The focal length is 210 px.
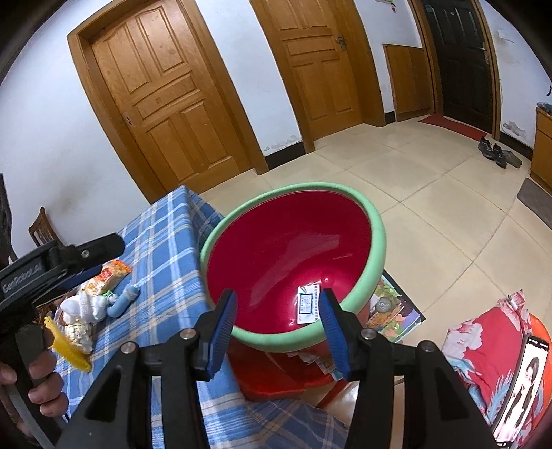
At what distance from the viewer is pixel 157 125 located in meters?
1.32

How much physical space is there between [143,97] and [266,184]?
49.74 inches

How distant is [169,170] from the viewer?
5.159 ft

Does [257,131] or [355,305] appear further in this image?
[257,131]

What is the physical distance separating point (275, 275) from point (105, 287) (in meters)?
0.33

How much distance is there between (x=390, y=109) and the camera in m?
1.65

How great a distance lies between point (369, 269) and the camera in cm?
18.1

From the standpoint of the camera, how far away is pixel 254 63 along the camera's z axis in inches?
43.53

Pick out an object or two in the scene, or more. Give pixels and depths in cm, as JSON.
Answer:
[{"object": "magazine", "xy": [393, 307], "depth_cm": 37.7}, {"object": "blue plaid table", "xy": [162, 249], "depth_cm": 29.7}, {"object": "orange snack packet", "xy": [109, 276], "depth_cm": 26.2}, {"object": "white box", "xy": [308, 304], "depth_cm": 43.2}]

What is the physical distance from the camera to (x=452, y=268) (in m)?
0.62

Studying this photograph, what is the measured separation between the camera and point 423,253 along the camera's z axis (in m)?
0.72

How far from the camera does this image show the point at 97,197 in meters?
1.21

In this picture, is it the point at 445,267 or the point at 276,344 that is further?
the point at 445,267

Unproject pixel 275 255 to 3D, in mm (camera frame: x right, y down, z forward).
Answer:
(-3, 29, 413)

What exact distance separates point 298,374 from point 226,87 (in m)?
1.59

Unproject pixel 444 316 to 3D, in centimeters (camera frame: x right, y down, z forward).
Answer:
(57.5, 26.2, 52.3)

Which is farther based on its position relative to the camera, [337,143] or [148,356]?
[337,143]

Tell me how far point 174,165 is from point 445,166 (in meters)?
2.08
